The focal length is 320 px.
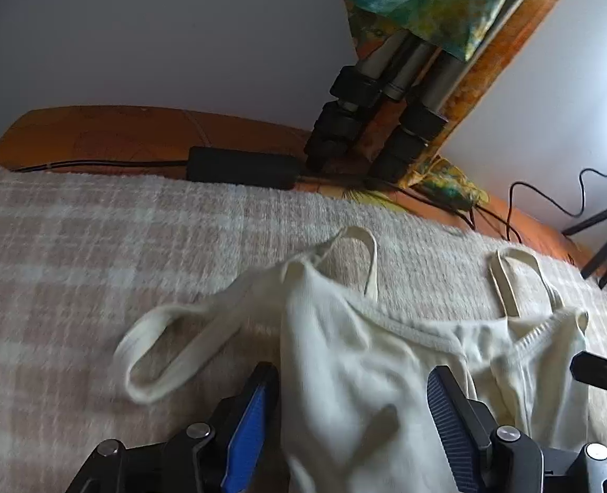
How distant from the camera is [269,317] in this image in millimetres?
120

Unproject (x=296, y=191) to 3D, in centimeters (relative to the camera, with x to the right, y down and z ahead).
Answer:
(-0.5, -3.4, 19.9)

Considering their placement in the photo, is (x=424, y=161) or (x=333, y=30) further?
(x=424, y=161)

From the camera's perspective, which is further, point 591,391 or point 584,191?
point 584,191

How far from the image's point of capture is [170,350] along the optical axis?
0.373ft

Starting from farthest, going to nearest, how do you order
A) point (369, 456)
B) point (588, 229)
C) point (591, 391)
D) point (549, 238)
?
point (588, 229), point (549, 238), point (591, 391), point (369, 456)

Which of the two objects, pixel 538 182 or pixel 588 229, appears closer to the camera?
pixel 538 182

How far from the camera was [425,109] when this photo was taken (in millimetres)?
182

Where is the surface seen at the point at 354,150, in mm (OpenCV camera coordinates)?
(35, -71, 227)

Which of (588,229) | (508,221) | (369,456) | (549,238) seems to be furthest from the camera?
(588,229)

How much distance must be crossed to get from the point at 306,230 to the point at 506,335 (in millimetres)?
139

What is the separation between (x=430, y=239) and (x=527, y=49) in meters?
0.189

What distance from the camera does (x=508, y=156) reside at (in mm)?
274

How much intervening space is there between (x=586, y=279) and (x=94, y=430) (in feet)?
1.716

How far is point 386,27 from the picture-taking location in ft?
0.457

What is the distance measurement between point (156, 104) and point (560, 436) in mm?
367

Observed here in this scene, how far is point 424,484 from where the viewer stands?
3.79 inches

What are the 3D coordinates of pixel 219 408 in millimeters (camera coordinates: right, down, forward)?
(-27, 48, 87)

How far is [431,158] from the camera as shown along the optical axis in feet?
0.755

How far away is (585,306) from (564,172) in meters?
0.166

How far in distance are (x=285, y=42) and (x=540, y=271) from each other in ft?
0.989

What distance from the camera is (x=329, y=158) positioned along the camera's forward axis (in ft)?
0.709

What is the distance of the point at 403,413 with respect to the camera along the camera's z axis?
0.110 meters
